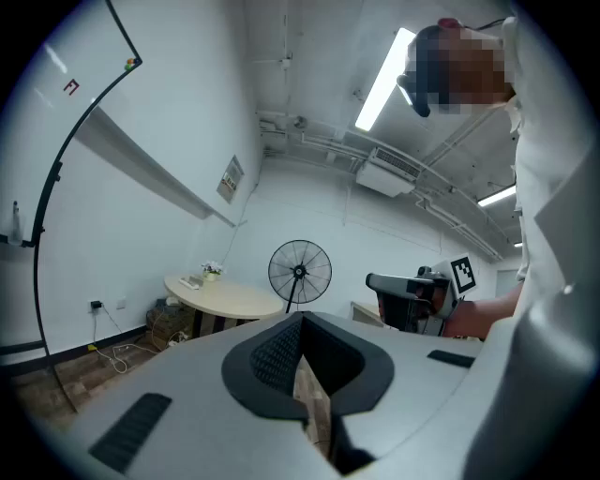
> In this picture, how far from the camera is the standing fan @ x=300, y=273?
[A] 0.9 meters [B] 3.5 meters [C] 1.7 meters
[C]
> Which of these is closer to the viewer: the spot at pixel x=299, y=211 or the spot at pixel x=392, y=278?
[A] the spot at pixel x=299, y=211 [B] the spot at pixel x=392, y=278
[B]
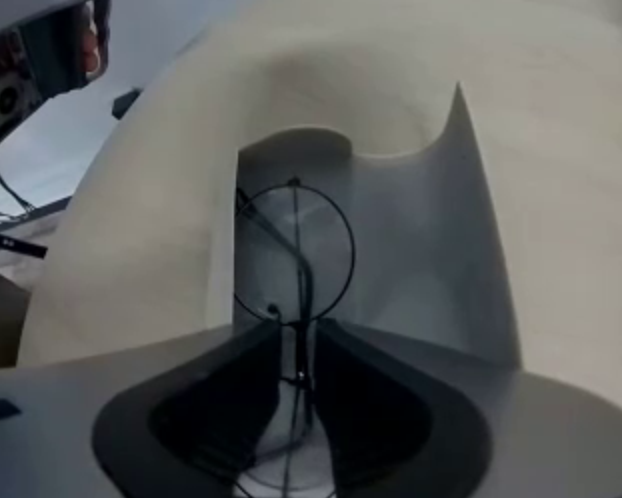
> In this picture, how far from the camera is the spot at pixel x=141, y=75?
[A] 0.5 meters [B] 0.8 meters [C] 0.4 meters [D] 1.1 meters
[A]
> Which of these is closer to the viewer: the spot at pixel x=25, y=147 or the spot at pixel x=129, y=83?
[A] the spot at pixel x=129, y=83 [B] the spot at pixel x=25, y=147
[A]
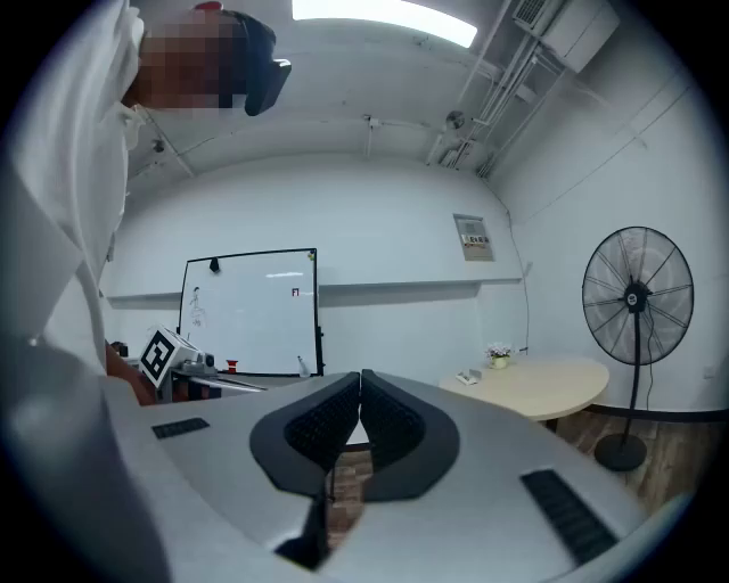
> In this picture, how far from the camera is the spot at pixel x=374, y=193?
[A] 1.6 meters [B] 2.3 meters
[A]
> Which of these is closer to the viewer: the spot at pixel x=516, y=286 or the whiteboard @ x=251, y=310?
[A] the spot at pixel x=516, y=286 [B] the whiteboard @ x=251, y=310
[B]
